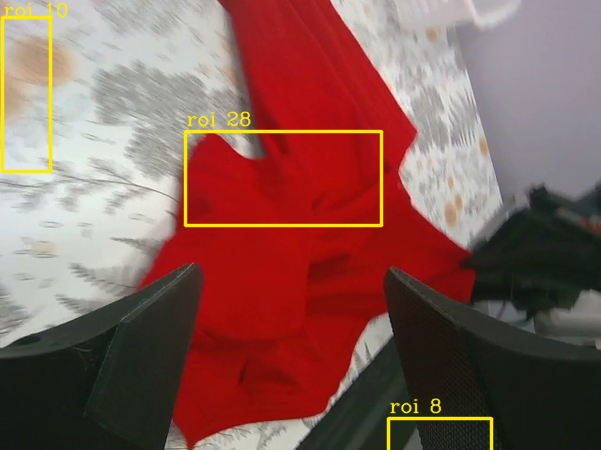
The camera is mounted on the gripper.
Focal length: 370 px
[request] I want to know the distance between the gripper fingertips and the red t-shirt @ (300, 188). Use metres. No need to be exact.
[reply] 0.17m
